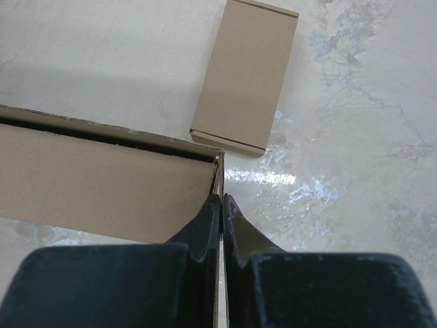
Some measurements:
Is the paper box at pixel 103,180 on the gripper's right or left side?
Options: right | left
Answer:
left
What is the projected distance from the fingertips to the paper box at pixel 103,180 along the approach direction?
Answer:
21 millimeters
